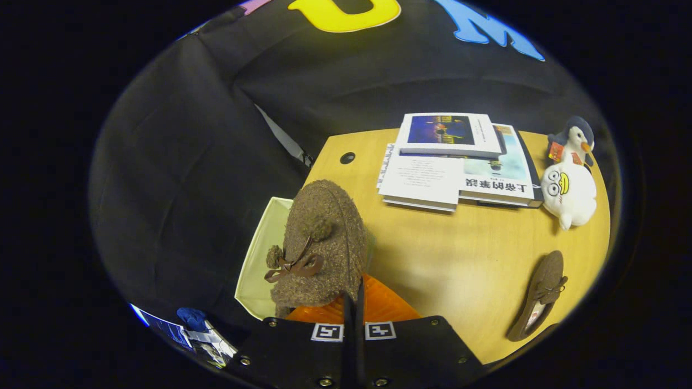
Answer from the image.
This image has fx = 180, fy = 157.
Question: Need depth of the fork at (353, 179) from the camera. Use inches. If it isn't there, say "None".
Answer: None

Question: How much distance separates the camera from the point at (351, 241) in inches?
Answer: 4.9 inches

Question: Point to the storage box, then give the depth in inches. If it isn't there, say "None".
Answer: (260, 257), 13.6 inches

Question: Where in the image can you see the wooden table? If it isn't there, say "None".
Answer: (466, 257)

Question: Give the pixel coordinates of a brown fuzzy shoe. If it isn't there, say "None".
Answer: (321, 246)

